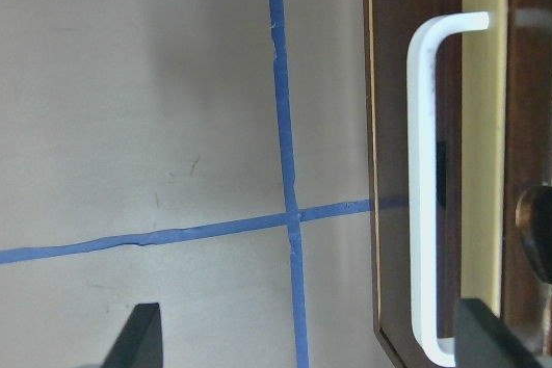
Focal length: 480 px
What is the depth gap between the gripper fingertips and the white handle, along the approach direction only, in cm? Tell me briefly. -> About 4.9 centimeters.
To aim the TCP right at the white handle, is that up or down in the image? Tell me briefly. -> I'd say up.
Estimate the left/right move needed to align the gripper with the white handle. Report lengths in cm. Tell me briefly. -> For the white handle: 5.4 centimeters right.
